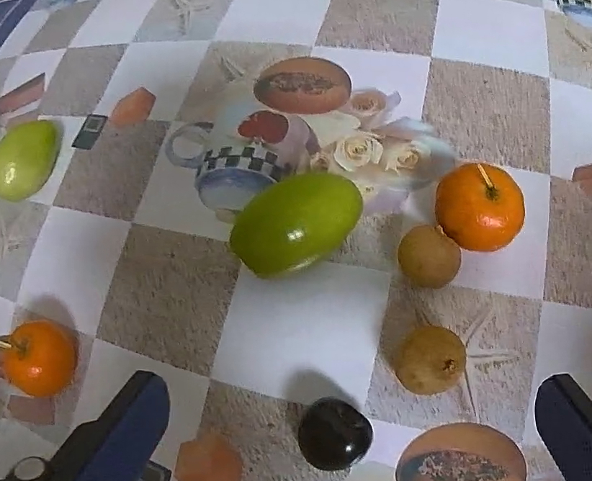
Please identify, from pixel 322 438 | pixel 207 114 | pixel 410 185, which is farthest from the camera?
pixel 207 114

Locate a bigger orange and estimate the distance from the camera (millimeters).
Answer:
(480, 207), 157 millimeters

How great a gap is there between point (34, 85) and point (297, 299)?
270 millimetres

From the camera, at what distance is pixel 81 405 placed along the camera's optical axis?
18.9 centimetres

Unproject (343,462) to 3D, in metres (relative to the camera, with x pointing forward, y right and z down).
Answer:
(0.145, 0.015, 0.080)

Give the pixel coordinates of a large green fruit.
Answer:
[296,215]

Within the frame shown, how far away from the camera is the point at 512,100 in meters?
0.200

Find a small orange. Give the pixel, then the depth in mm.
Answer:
(40,358), 173 mm

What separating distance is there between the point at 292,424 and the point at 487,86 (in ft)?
0.622

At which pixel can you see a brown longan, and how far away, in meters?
[431,359], 0.147 meters

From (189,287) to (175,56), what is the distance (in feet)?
0.497

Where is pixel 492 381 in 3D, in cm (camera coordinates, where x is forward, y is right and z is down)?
(15.9, 7.8, 5.7)

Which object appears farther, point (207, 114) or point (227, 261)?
point (207, 114)

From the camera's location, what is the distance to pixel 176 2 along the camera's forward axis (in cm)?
27.9

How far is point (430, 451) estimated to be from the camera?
154 mm

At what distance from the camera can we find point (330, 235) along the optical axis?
0.559ft

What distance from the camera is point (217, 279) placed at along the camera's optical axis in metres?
0.199

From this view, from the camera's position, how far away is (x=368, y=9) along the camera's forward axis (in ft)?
0.786

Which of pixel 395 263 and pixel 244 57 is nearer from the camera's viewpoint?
pixel 395 263

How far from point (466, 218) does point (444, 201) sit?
0.038ft

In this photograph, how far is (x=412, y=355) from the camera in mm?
150
